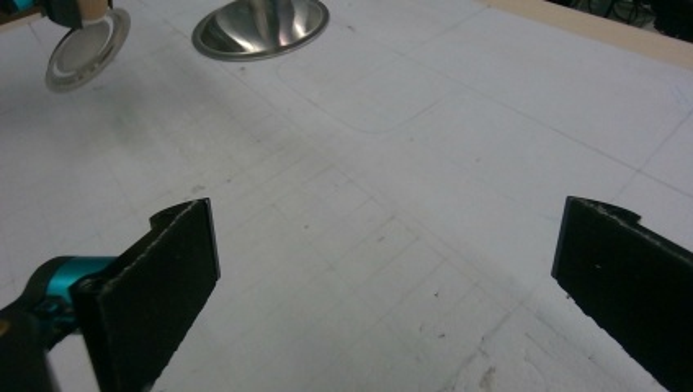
Question: Range to the point at <224, 319>?
a) 8 cm
b) 39 cm
c) 18 cm
Answer: c)

Question: Range to the point at <499, 268>?
a) 18 cm
b) 13 cm
Answer: a)

Question: Range to the point at <482, 139>?
a) 12 cm
b) 24 cm
Answer: b)

Question: Range to the point at <615, 236>?
a) 7 cm
b) 14 cm
Answer: a)

Question: Range to the point at <61, 85>?
a) 16 cm
b) 35 cm
c) 51 cm
d) 24 cm
Answer: d)

Question: Range to the point at <599, 59>?
a) 12 cm
b) 18 cm
c) 7 cm
d) 29 cm
Answer: d)

